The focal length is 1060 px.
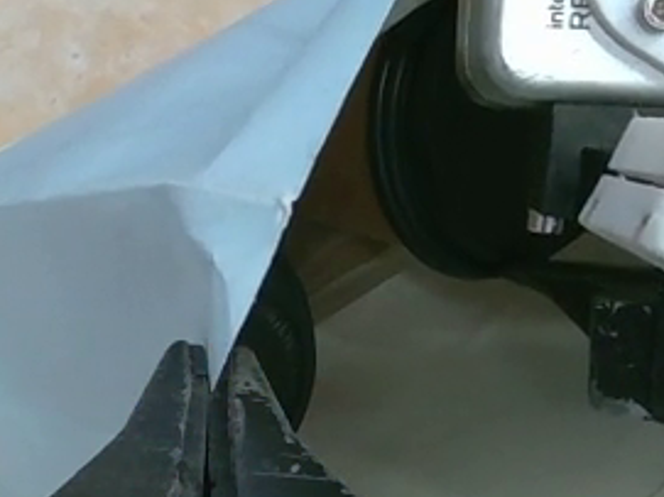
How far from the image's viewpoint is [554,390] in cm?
30.2

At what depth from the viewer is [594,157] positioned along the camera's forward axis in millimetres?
149

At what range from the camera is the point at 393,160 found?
285mm

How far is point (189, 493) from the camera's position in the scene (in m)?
0.095

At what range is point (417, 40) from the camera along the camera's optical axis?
0.280 meters

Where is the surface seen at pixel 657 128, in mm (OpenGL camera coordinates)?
(38, 14, -129)

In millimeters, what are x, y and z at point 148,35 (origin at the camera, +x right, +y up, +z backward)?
(-89, 102, -500)

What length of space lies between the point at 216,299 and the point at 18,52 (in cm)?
37.0

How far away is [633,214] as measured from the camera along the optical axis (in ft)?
0.414

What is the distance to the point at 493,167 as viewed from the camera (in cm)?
29.2

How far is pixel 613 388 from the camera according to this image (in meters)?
0.198

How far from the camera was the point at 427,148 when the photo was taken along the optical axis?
0.939 feet

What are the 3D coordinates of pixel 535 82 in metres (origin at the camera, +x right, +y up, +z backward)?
(0.026, 0.022, -0.144)
